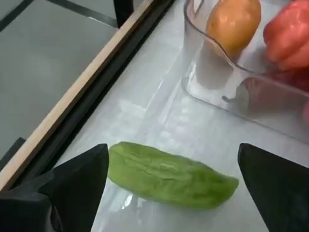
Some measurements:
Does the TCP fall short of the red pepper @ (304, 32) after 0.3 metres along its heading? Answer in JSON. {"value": false}
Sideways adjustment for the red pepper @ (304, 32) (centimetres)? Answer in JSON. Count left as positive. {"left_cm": -13.9}
